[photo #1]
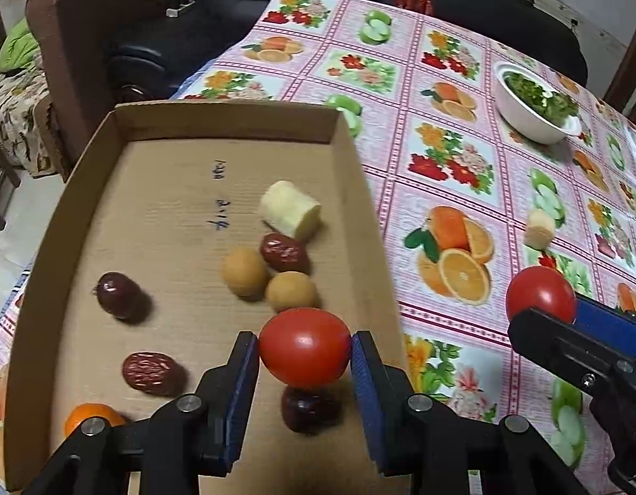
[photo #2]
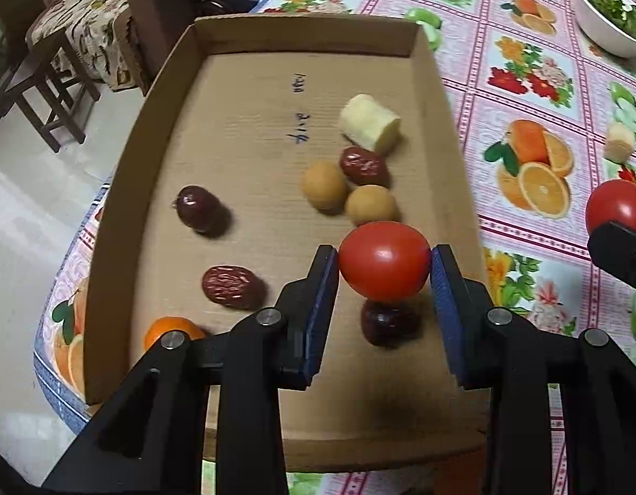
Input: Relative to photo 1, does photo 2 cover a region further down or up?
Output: down
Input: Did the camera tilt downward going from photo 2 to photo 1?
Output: no
